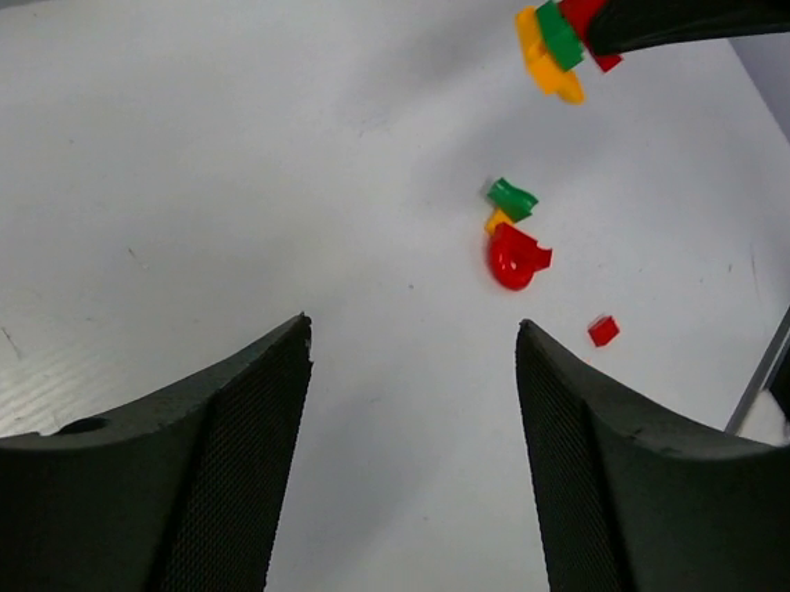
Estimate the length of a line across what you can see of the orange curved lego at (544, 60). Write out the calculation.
True size ≈ 4.4 cm
Opposite edges: (516, 15), (570, 102)
Size in pixels = √((570 - 516)² + (102 - 15)²) = 102 px
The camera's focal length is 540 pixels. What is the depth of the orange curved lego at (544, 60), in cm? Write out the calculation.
Distance = focal length · true size / size in pixels = 540 · 4.4 / 102 = 23.3 cm
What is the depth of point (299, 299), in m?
0.318
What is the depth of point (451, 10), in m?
0.446
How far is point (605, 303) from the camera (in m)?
0.449
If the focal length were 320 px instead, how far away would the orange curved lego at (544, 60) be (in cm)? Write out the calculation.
Distance = focal length · true size / size in pixels = 320 · 4.4 / 102 = 13.8 cm
